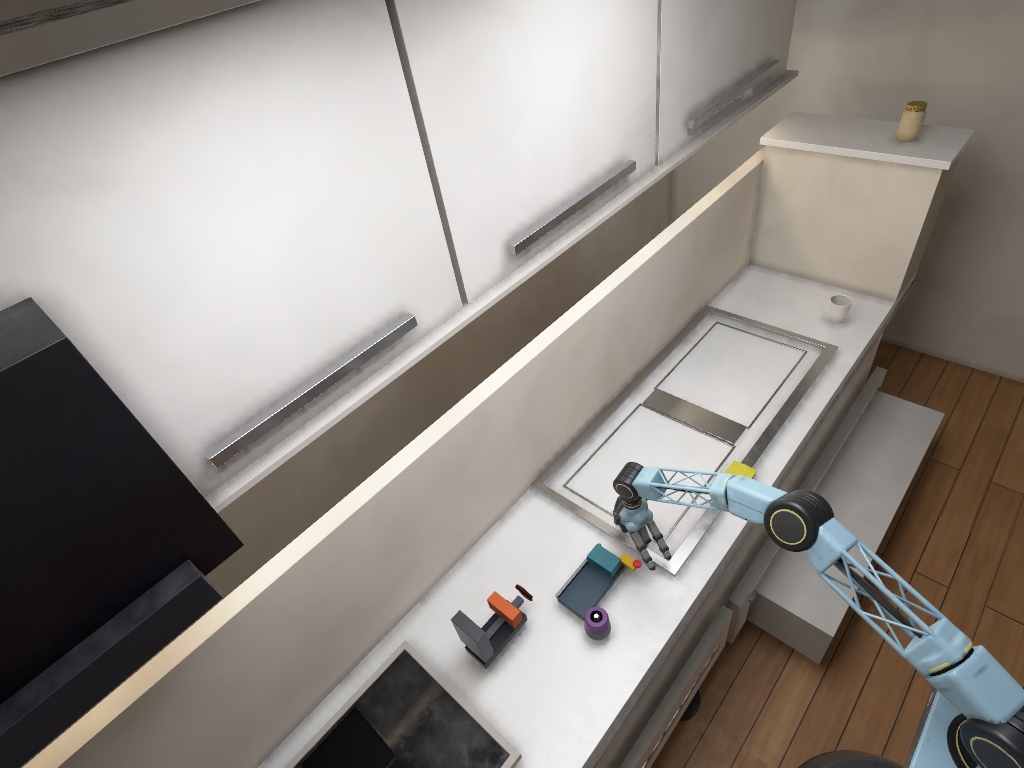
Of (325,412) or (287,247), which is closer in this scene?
(287,247)

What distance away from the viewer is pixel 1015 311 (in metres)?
3.048

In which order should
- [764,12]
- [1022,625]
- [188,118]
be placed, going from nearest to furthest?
1. [188,118]
2. [764,12]
3. [1022,625]

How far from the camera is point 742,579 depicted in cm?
225.8

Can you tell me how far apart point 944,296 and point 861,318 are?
48.85 inches

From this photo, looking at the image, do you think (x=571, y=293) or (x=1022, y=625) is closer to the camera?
(x=1022, y=625)

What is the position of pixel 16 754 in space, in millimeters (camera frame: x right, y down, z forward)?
(-733, 548, 850)

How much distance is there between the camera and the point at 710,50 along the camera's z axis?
6.493 ft

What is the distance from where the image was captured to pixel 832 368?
7.456 ft

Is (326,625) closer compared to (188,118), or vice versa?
(188,118)

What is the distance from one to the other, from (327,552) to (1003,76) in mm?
3376

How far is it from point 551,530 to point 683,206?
2937mm

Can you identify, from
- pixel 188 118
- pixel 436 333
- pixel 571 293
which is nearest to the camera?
pixel 188 118

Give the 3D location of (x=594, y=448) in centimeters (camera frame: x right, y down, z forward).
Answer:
(31.0, 24.2, 215.7)

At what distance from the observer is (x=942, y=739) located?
44.61 inches

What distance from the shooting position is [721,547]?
1.789 meters

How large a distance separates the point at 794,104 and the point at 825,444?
1.876 m

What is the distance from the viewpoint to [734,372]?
92.06 inches

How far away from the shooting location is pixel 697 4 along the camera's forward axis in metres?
1.820

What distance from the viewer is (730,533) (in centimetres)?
181.9

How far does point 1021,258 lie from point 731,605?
2.372 metres

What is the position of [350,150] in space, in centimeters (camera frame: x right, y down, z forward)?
(-31.9, -46.1, 113.3)

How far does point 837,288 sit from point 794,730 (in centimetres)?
186.0
